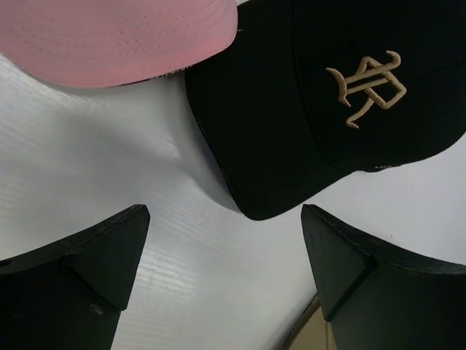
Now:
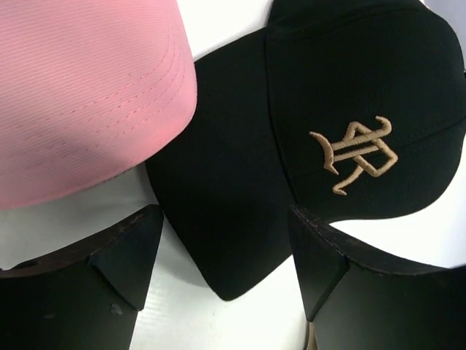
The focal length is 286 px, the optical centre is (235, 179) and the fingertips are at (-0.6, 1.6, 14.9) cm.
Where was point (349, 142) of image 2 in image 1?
[361, 75]
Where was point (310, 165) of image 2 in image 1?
[325, 99]
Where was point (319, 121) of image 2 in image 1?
[335, 57]
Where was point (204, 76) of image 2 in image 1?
[243, 25]
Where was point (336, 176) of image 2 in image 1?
[349, 109]
